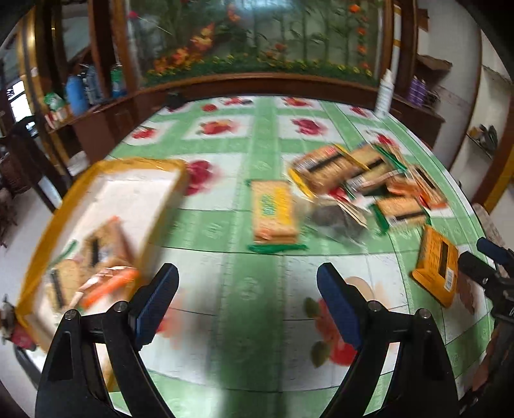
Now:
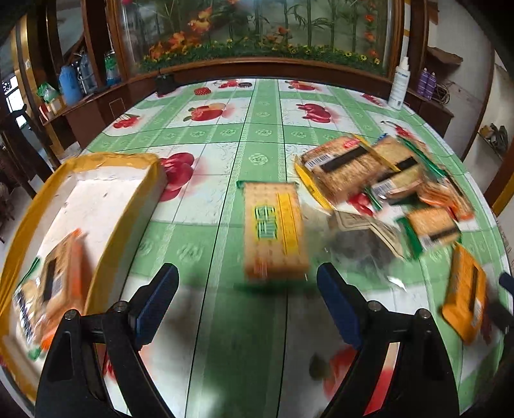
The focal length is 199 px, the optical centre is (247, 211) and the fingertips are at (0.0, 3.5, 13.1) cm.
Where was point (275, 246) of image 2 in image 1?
[274, 220]
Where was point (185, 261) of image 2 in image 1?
[209, 235]
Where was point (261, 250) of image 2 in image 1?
[264, 223]
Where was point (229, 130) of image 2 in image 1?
[237, 143]
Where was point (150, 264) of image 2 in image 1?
[182, 239]
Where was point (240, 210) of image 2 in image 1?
[249, 200]
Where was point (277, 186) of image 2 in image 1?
[275, 183]
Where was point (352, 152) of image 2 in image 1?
[332, 157]
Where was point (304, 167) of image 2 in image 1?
[295, 169]
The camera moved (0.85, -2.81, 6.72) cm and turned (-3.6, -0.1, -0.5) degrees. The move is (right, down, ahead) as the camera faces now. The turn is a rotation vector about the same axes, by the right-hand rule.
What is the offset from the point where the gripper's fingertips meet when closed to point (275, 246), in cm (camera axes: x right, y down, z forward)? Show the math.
In image 1: (274, 220)
Lens distortion: small
Without the rotation = (274, 220) rotated by (3.6, 0.1, 0.5) degrees = (274, 208)
Parallax in y = 208 - 246 = -38 px
Pixels from centre = 208 - 211 = -3 px
Depth = (focal length · move down - pixels from centre · move ahead) / parallax = (199 · (-2.81) - (-3) · 6.72) / (-38) = (-559.19 - (-20.16)) / (-38) = -539.03 / (-38) = 14.2 cm
Right of the camera = (x - centre x) · depth / focal length = (275 - 247) · 14.2 / 199 = 2.0 cm
Down from the camera = (y - centre y) · depth / focal length = (246 - 211) · 14.2 / 199 = 2.5 cm
Offset = (right, down, depth) - fingertips = (2.0, 2.5, 14.2) - (0.0, 3.5, 13.1) = (2.0, -1.0, 1.1) cm
Is that point where the fingertips would close? maybe
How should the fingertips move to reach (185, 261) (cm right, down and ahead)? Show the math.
In image 1: (209, 235)
Lens distortion: small
Without the rotation = (209, 235) rotated by (3.6, 0.1, 0.5) degrees = (209, 222)
Parallax in y = 222 - 261 = -39 px
Pixels from centre = 222 - 211 = 11 px
Depth = (focal length · move down - pixels from centre · move ahead) / parallax = (199 · (-2.81) - 11 · 6.72) / (-39) = (-559.19 - 73.92) / (-39) = -633.11 / (-39) = 16.2 cm
Right of the camera ≈ -5.4 cm
Down from the camera ≈ 4.4 cm
Offset = (right, down, depth) - fingertips = (-5.4, 4.4, 16.2) - (0.0, 3.5, 13.1) = (-5.4, 0.9, 3.1) cm
Is that point where the fingertips would close? no
